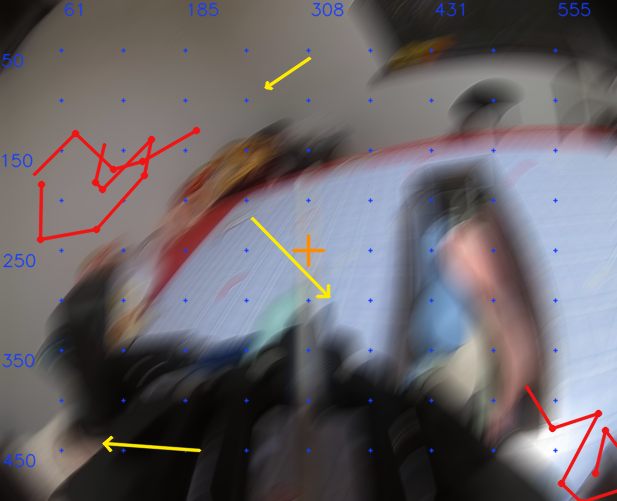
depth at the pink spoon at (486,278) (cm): 14.2
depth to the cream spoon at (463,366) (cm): 11.0
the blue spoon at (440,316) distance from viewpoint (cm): 12.7
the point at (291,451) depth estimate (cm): 12.9
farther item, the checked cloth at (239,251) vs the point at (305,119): point at (305,119)
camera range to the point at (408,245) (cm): 23.6
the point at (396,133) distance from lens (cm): 102.3
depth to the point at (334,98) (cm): 100.7
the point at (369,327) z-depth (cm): 18.7
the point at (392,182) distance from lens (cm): 35.4
